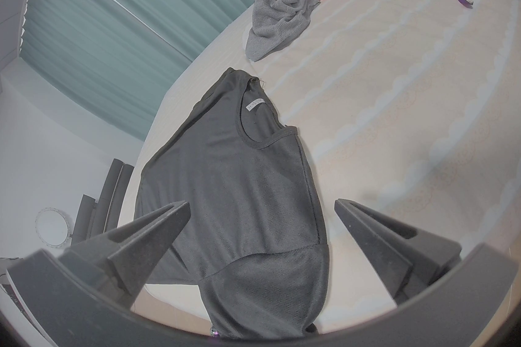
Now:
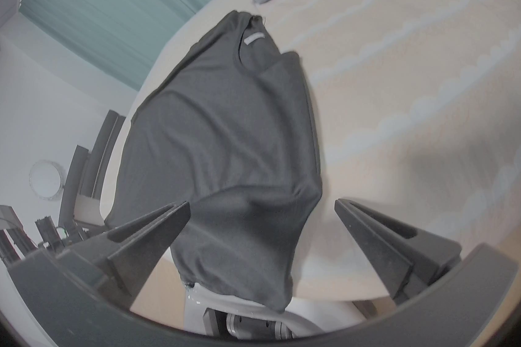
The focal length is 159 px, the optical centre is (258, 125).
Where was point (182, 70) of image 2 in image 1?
[187, 129]
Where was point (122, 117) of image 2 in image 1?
[129, 167]
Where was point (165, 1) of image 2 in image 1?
[162, 51]
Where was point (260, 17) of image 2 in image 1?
[257, 79]
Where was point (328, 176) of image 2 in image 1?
[338, 243]
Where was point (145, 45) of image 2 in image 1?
[146, 94]
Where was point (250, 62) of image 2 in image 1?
[254, 130]
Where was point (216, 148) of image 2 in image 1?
[235, 220]
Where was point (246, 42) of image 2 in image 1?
[248, 109]
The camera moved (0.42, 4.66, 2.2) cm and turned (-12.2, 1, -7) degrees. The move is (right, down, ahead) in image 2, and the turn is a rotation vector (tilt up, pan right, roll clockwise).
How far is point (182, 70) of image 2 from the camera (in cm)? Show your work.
Same point in image 1: (187, 129)
Lens distortion: too large to triangulate
Estimated depth ≈ 40.7 cm
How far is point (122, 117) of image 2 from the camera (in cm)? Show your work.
Same point in image 1: (129, 167)
Lens distortion: too large to triangulate
Estimated depth ≈ 186.0 cm
